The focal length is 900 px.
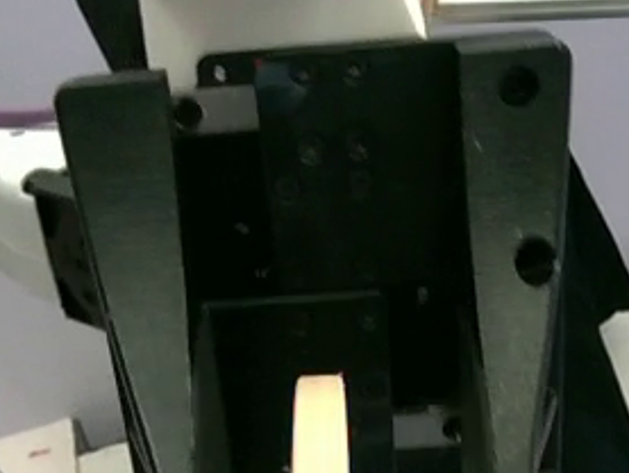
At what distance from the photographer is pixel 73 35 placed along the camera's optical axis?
30.05 inches

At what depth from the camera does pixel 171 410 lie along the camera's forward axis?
0.175 metres

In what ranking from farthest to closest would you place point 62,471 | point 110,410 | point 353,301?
point 110,410 → point 62,471 → point 353,301

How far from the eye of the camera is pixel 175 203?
0.581ft

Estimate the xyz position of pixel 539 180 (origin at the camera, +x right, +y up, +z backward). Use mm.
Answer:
(44, 11, -178)

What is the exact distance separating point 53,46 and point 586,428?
0.533 meters

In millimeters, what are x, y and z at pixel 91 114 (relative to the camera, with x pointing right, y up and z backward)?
(-43, 23, -178)

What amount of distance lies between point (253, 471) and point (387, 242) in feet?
0.195

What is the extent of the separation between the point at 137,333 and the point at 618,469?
578 mm

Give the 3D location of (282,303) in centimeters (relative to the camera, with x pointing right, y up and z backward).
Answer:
(-0.7, -1.5, -19.3)

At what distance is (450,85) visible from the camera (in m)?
0.185

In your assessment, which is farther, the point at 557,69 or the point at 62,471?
the point at 62,471

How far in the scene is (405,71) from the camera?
18.6 cm

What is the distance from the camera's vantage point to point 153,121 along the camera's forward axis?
17.7 cm

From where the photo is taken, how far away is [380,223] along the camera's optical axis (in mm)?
192

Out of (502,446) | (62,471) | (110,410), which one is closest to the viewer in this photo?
(502,446)

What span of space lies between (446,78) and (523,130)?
0.019 m

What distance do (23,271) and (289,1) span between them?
0.683 feet

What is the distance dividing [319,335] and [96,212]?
5.3 centimetres

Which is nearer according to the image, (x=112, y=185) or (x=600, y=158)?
(x=112, y=185)

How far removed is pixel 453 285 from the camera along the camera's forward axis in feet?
0.642

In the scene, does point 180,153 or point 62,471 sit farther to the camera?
point 62,471

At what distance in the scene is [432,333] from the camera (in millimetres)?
201
